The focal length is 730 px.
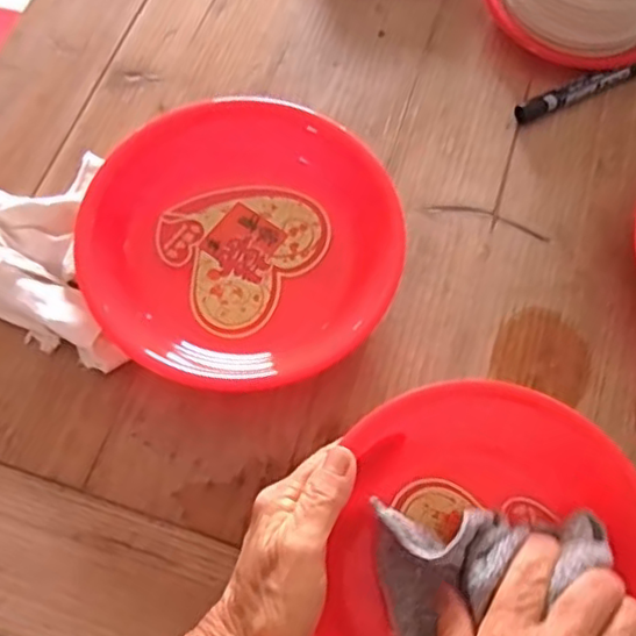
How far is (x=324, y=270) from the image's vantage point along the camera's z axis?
0.46 metres

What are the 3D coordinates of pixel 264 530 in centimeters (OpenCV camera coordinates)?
(-2.5, 10.0, 34.4)

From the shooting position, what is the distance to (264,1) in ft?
1.83

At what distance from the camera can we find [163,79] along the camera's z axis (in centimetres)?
52.7

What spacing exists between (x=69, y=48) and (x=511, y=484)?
16.96 inches

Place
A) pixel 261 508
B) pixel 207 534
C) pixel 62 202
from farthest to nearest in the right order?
pixel 62 202, pixel 207 534, pixel 261 508

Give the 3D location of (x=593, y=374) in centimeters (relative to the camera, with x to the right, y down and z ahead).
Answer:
(16.9, 3.5, 44.3)

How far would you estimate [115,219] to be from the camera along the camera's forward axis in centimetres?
44.7

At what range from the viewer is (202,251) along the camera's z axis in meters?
0.47

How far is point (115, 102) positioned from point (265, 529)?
13.04 inches

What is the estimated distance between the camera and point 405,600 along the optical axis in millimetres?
377

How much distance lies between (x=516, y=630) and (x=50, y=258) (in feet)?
1.09

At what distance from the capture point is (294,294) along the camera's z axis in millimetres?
451

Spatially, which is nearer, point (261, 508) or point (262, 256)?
point (261, 508)

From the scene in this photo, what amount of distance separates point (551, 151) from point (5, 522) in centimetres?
42.1

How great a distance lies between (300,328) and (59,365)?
14.7cm

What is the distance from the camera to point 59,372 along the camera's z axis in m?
0.44

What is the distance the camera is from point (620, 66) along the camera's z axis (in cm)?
52.4

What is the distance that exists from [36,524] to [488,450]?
0.832 feet

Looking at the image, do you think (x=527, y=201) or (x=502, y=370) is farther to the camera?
(x=527, y=201)

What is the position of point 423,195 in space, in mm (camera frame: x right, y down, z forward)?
(72, -83, 492)

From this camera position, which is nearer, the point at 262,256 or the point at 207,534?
the point at 207,534

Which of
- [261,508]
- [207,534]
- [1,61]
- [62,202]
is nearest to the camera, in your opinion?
[261,508]
